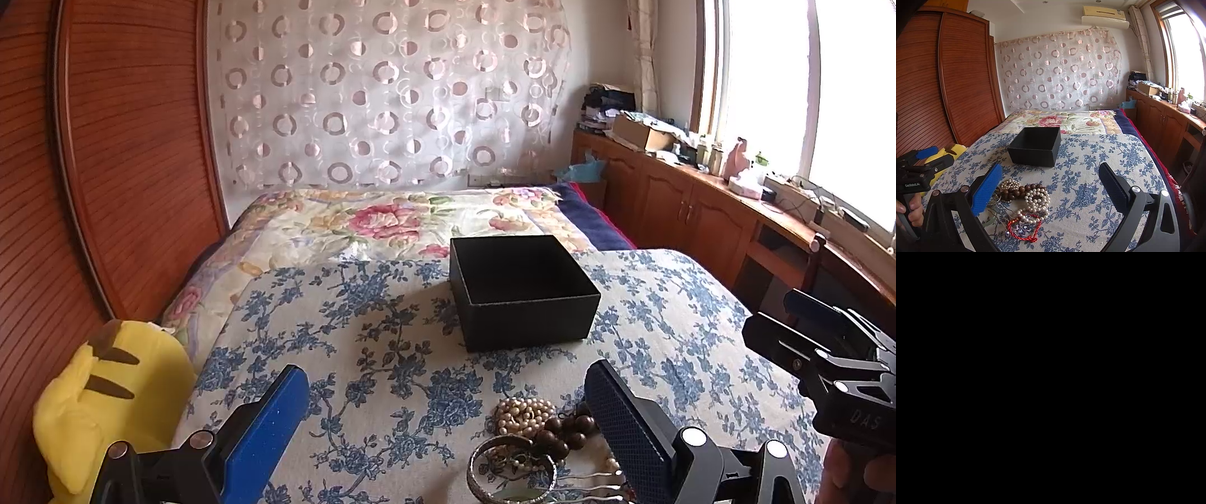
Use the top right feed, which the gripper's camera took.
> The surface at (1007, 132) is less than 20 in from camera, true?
nope
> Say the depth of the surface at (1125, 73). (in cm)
It's about 169.6 cm away.
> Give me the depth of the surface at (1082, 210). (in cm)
Approximately 18.4 cm.
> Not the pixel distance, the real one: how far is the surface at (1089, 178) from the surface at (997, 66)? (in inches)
That's roughly 100.7 in.
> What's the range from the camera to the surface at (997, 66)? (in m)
2.024 m or so.
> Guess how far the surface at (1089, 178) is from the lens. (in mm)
Estimated at 253 mm.
